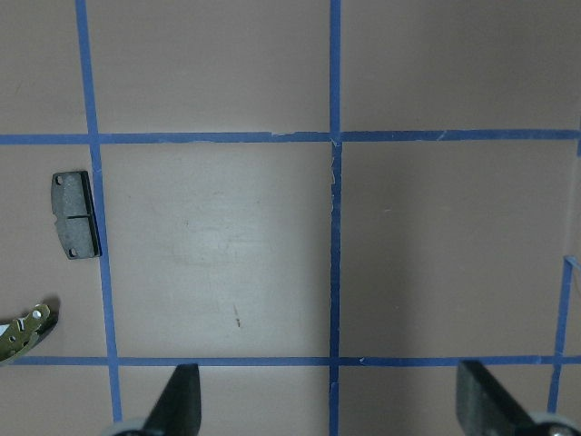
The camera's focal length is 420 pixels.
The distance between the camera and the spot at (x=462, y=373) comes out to 140 mm.
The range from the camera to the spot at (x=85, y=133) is 419 mm.
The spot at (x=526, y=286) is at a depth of 440 mm.
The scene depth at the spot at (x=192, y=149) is 420 mm.
